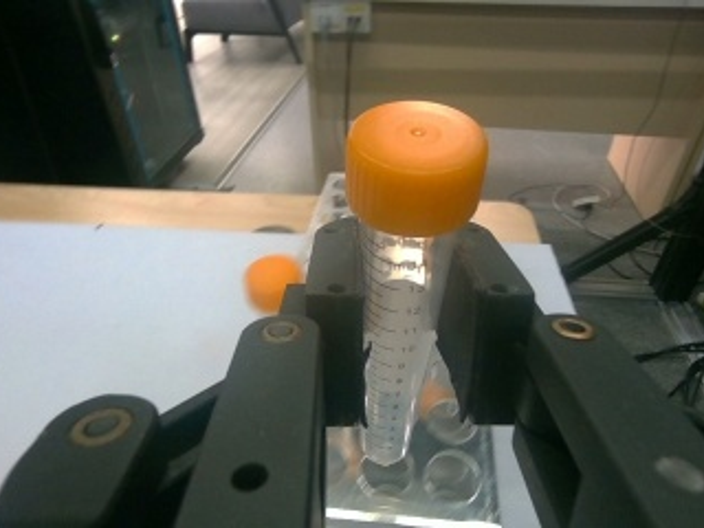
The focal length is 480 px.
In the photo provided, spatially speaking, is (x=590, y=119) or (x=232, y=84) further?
(x=232, y=84)

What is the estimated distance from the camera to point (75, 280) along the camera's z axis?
0.378 meters

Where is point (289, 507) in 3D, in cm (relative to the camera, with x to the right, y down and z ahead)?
(-0.6, 2.3, 4.6)

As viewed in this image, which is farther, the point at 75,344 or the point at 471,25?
the point at 471,25

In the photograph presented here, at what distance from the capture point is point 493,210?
1.558 feet

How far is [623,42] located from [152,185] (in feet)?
5.054

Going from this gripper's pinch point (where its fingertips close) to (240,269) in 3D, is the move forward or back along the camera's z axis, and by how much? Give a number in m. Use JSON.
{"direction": "forward", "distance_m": 0.271}

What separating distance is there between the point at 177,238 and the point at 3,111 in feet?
3.887

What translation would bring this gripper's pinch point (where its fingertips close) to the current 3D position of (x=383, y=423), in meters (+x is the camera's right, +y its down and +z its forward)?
(-0.004, 0.033, 0.005)

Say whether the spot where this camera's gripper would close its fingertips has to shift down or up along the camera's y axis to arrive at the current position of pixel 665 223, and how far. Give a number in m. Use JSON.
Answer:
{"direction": "up", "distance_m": 0.111}

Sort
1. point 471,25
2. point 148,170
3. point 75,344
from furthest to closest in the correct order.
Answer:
point 148,170 → point 471,25 → point 75,344

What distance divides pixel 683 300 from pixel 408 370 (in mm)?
1519

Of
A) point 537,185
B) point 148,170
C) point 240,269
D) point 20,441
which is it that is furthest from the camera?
point 537,185

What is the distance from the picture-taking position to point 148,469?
5.7 cm

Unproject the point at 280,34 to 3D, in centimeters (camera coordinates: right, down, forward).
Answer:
(-47.7, -154.5, 321.6)

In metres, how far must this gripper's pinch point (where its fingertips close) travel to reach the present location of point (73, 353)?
0.290

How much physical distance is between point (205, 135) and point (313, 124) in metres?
0.927

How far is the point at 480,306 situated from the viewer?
76mm

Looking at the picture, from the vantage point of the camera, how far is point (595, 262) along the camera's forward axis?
1.273m

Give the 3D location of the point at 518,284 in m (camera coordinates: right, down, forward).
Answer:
(0.027, 0.003, 0.078)

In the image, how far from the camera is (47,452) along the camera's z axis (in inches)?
2.14

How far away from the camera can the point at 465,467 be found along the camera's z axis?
0.170 meters

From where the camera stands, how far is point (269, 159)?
207.8 cm

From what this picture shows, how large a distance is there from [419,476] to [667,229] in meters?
1.312

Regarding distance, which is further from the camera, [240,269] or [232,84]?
[232,84]

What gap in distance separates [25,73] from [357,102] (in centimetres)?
88.9

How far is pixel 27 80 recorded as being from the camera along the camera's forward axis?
1.249m
